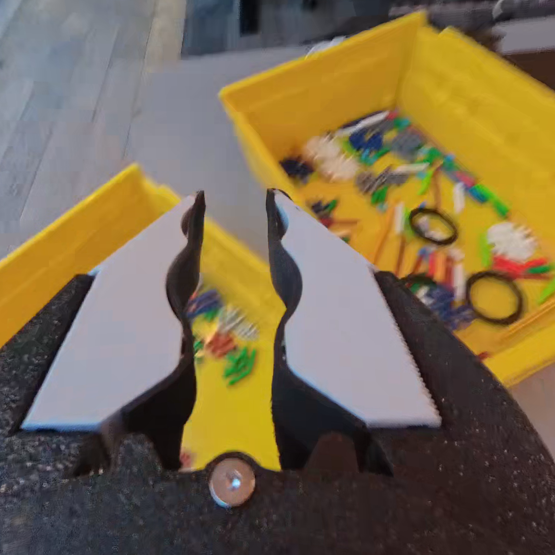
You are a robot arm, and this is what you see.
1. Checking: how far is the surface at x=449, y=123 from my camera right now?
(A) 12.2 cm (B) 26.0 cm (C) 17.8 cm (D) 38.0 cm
(D) 38.0 cm
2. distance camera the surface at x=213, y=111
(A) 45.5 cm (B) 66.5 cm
(A) 45.5 cm
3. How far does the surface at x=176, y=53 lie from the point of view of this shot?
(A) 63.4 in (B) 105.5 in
(A) 63.4 in
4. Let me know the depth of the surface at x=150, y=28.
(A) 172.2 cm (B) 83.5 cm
(A) 172.2 cm
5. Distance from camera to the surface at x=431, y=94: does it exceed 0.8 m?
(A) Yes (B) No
(B) No
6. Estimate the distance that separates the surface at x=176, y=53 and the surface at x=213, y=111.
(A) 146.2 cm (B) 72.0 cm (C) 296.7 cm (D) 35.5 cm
(A) 146.2 cm
